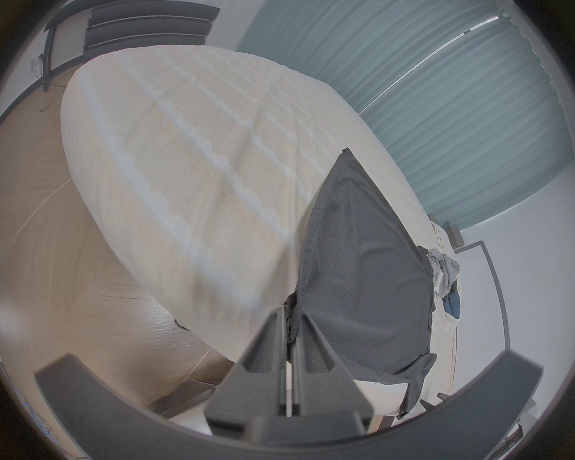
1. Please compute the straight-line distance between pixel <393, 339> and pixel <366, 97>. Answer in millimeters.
1750
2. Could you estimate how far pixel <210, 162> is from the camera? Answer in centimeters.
14
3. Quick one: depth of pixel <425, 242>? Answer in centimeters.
61
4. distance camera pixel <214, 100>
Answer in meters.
0.17
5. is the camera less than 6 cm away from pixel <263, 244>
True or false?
false
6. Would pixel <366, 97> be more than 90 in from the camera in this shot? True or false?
false
